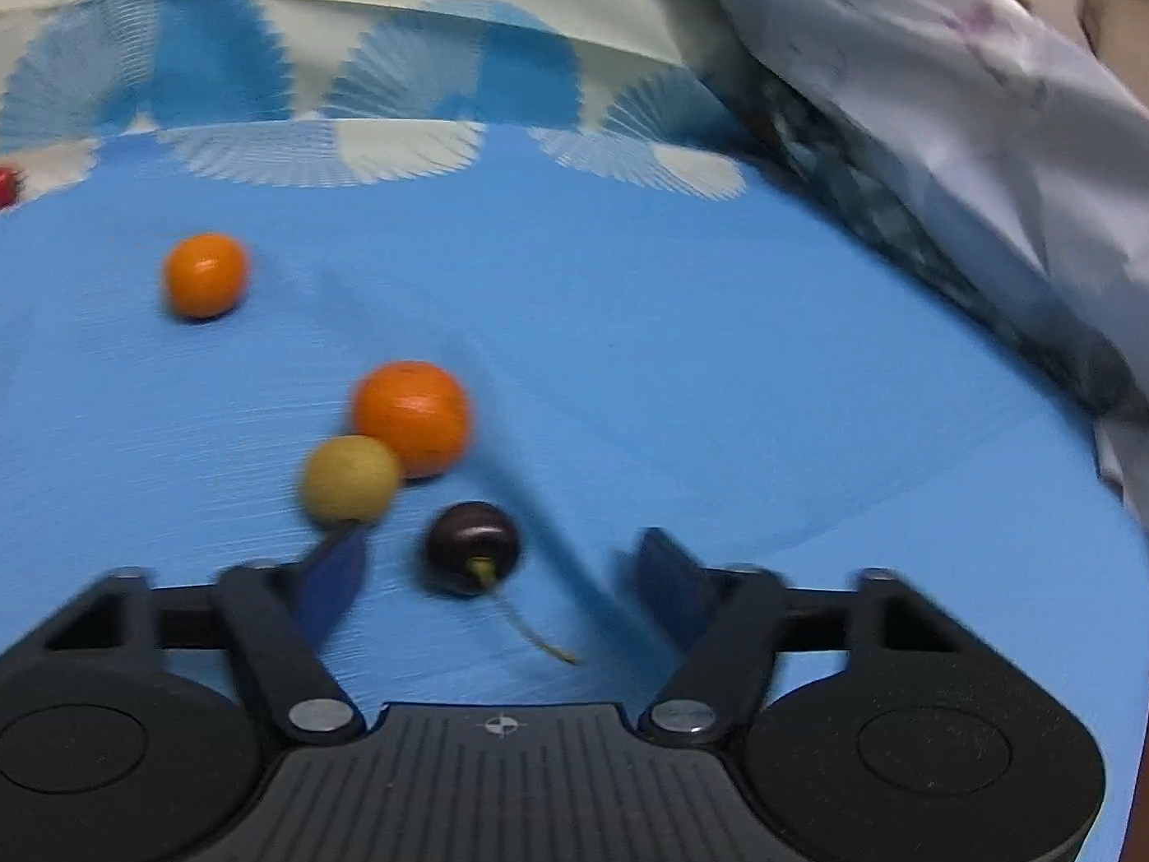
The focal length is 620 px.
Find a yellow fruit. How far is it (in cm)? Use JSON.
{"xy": [351, 481], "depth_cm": 15.1}
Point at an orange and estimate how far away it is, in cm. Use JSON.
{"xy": [413, 418], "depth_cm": 16.9}
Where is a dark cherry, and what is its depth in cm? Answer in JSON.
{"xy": [473, 549], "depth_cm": 14.1}
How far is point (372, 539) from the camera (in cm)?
15.8
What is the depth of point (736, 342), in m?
0.28
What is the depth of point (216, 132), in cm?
43.0
